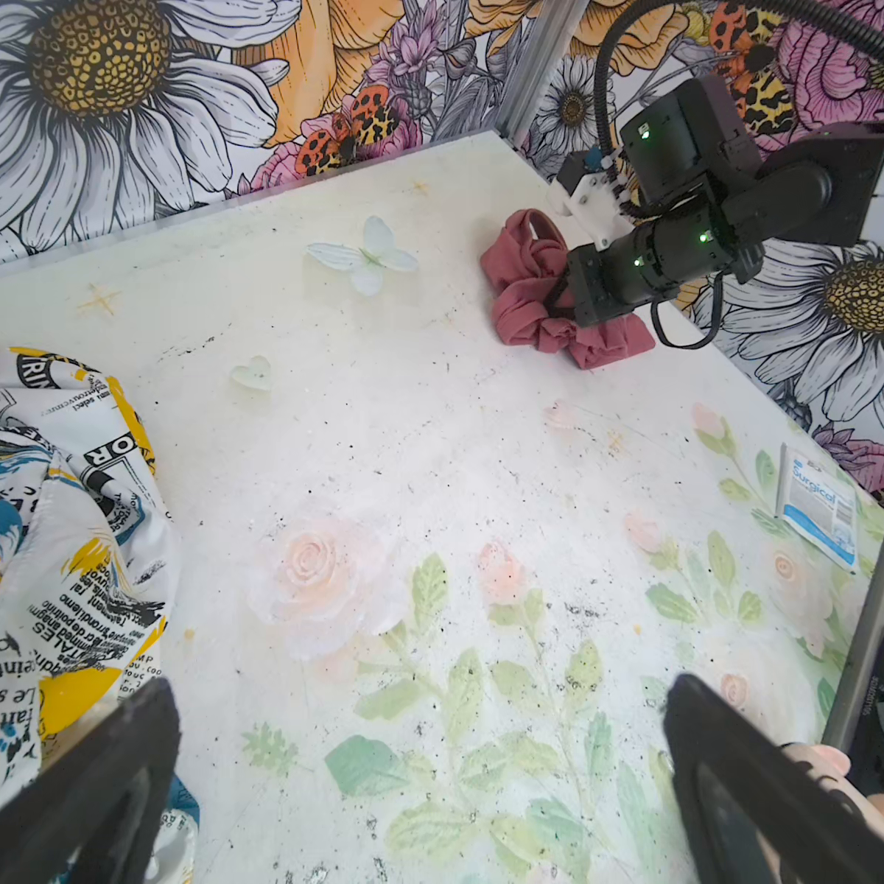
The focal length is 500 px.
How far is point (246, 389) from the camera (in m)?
0.417
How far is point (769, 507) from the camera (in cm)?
53.6
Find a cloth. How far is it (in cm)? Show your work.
Pixel: (524, 262)
Edges: (493, 243), (603, 364)
Apparent span = sqrt((603 - 493)^2 + (364 - 243)^2) = 164 px
Real span ≈ 17.5 cm
Distance = focal length * real span / apparent span = 500 * 17.5 / 164 = 53.4 cm
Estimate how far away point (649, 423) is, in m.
0.541
